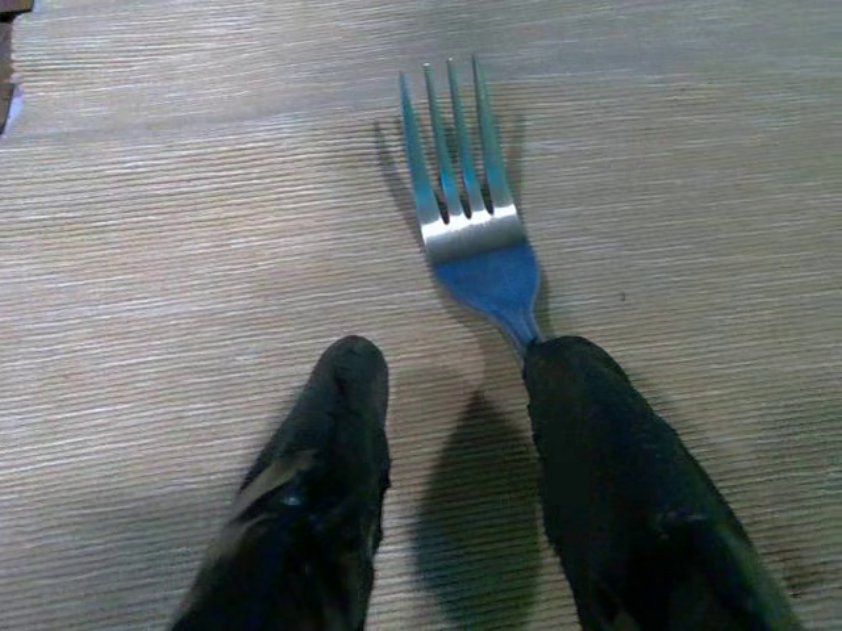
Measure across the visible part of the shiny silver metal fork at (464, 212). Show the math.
True span ≈ 2.5 cm
Endpoints: (420, 226), (512, 199)
Span in pixels = √((512 − 420)² + (226 − 199)²) = 96 px
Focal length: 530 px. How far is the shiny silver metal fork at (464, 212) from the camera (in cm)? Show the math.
Distance from the camera = focal length × true span ÷ span in pixels = 530 × 2.5 ÷ 96 = 13.8 cm
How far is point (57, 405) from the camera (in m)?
0.121
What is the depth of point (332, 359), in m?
0.093
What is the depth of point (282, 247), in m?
0.140
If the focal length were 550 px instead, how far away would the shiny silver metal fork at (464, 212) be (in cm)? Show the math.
Distance from the camera = focal length × true span ÷ span in pixels = 550 × 2.5 ÷ 96 = 14.3 cm
